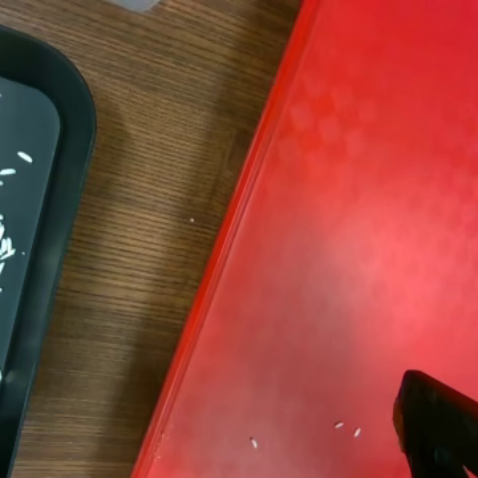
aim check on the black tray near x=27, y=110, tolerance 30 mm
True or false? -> false
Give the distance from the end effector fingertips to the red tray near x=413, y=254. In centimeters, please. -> approx 20.9 cm
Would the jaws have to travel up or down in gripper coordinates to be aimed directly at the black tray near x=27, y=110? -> Move the gripper up.
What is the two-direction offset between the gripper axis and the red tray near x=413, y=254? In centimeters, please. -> Move 13.2 cm to the right and 4.7 cm down.
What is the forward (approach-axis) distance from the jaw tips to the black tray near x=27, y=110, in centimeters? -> The black tray near x=27, y=110 is 10.8 cm ahead.
